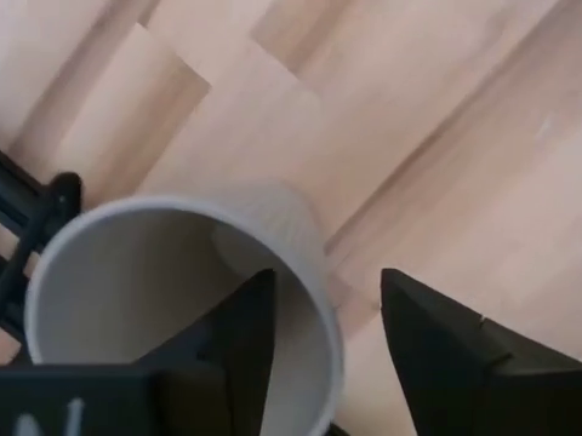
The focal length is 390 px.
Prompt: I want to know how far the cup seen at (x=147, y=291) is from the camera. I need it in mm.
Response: Around 154 mm

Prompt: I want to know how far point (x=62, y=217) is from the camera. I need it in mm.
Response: Around 205 mm

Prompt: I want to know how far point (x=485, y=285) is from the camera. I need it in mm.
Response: Around 198 mm

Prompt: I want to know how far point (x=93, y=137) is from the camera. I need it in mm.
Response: Around 202 mm

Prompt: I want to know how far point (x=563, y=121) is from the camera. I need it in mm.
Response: Around 175 mm

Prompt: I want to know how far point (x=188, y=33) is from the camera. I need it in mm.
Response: Around 184 mm

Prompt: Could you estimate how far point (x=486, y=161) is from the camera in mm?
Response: Around 183 mm

